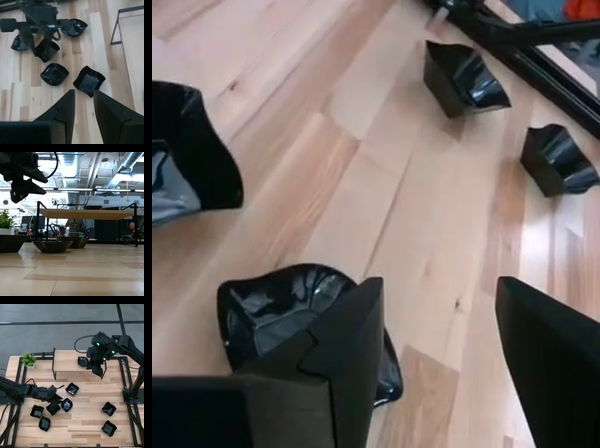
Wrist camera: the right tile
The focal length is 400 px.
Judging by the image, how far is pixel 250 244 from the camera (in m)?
0.253

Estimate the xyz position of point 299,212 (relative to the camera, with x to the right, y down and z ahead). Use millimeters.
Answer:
(-52, -8, 280)

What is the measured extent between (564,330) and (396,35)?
44.6 cm

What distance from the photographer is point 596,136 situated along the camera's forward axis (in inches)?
22.93

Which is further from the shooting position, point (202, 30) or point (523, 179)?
point (523, 179)

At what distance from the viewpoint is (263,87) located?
321mm

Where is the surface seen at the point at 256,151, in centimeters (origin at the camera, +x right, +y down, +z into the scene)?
(-8.2, -5.1, 28.9)

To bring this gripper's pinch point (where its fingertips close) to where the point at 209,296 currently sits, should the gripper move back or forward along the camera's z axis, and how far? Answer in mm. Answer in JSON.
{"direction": "forward", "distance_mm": 119}

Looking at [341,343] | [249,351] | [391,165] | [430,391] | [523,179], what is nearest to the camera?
[341,343]

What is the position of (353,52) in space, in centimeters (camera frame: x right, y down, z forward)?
(-2.2, -16.8, 39.9)

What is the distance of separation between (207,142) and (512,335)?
210mm

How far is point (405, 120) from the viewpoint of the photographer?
386 mm

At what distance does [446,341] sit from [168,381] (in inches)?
10.47

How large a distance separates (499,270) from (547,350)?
282 mm

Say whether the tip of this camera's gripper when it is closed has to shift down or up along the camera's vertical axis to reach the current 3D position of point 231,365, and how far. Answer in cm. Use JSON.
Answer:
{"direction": "down", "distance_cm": 4.6}

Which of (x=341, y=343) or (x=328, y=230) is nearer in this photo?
(x=341, y=343)

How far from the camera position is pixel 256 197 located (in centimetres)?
27.1

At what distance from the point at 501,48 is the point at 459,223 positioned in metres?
0.317

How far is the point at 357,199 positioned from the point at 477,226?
119mm

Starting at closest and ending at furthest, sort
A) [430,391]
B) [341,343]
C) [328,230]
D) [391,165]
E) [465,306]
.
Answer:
1. [341,343]
2. [430,391]
3. [328,230]
4. [465,306]
5. [391,165]

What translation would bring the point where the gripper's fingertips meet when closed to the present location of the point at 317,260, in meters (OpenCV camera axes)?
(-0.056, 0.004, 0.161)

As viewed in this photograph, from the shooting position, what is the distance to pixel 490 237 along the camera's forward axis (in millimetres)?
361

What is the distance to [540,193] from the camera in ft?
1.433

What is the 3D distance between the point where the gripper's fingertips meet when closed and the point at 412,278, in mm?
191

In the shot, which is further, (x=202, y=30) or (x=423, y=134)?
(x=423, y=134)

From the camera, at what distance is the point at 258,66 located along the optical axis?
330 millimetres

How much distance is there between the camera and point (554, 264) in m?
0.386
